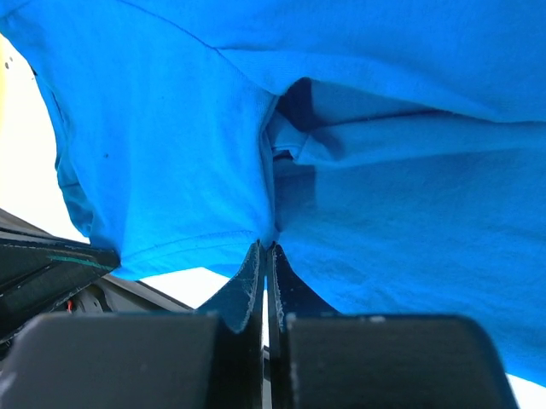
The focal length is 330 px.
Point (422, 87) sits 10 cm from the camera.
Point (205, 129) sits 15 cm from the camera.
Point (100, 185) sits 21 cm from the camera.
Point (366, 100) sits 12 cm from the camera.
Point (53, 199) sits 33 cm from the camera.
